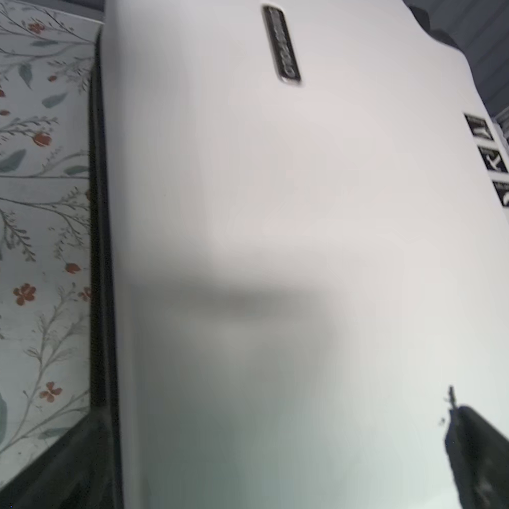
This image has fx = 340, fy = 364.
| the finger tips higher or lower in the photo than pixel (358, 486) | higher |
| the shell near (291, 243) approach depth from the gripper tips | 7.2 cm |
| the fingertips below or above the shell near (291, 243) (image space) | below |
